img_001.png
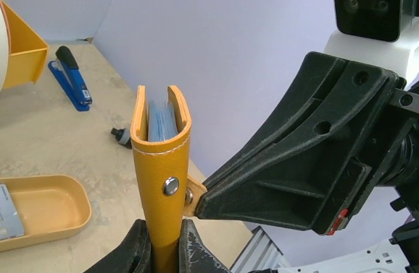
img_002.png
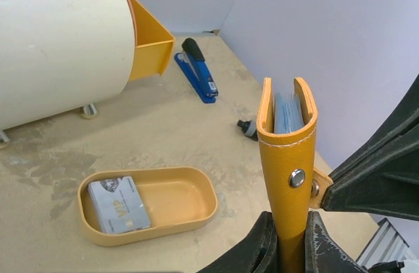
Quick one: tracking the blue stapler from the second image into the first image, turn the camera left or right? Left.
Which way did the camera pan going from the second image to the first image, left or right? Right.
